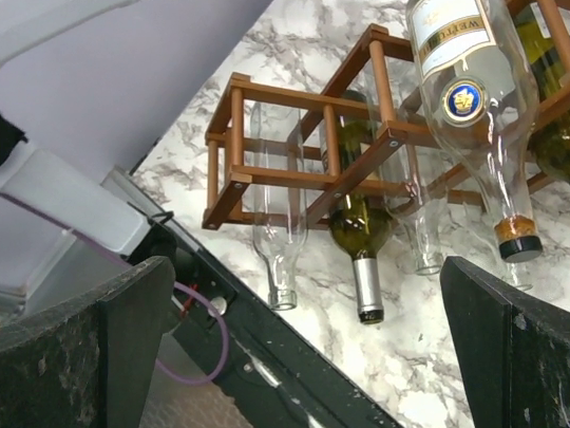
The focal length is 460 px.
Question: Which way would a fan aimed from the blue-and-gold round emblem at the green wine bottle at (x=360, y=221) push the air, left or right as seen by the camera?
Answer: left

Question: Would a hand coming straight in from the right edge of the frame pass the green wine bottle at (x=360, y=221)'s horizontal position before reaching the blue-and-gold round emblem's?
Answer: no

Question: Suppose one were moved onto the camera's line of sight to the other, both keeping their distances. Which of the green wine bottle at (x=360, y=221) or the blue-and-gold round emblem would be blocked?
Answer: the green wine bottle

